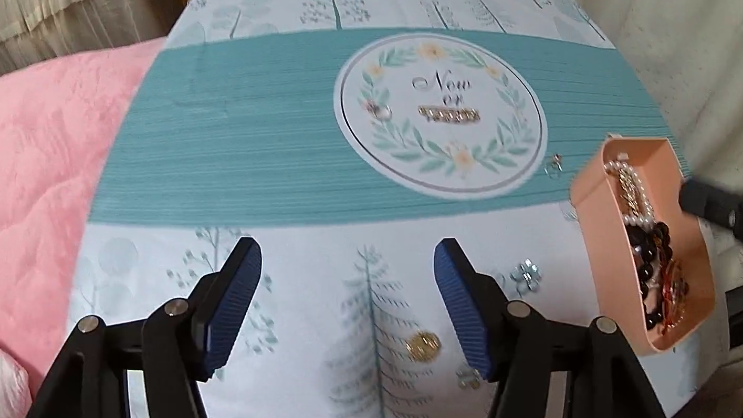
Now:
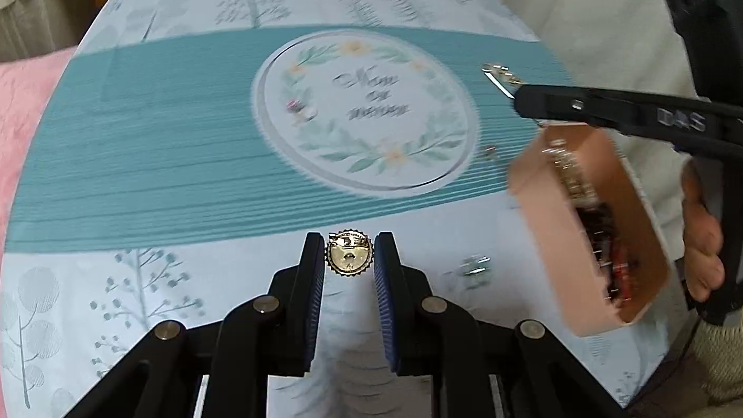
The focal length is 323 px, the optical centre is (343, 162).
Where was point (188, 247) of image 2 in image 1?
[264, 229]
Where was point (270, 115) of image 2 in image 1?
[347, 113]
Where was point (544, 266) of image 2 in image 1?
[594, 280]
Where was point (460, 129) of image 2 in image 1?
[529, 136]
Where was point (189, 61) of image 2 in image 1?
[273, 59]
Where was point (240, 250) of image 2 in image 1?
[311, 236]
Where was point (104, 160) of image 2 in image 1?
[190, 147]
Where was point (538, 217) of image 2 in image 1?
[594, 230]
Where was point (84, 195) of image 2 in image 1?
[170, 177]
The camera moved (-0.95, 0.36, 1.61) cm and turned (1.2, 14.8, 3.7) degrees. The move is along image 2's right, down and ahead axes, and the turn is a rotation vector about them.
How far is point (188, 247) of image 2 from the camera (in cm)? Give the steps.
Match in image 1: (264, 229)
Lens distortion: too large to triangulate
Depth ≈ 17.8 cm
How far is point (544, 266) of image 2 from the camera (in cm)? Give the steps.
Match in image 1: (594, 280)
Lens distortion: too large to triangulate
Depth ≈ 20.7 cm
